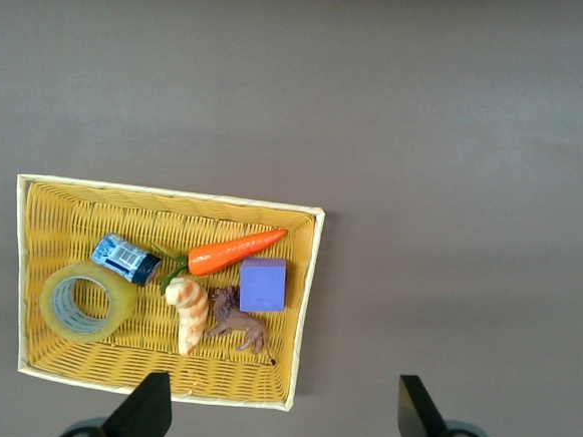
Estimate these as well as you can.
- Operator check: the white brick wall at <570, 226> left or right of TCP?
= no white brick wall in this image
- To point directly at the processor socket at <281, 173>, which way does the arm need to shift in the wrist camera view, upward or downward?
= no processor socket in view
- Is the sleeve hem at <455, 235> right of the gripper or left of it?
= not in this picture
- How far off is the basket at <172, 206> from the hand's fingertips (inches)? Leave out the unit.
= 16.6
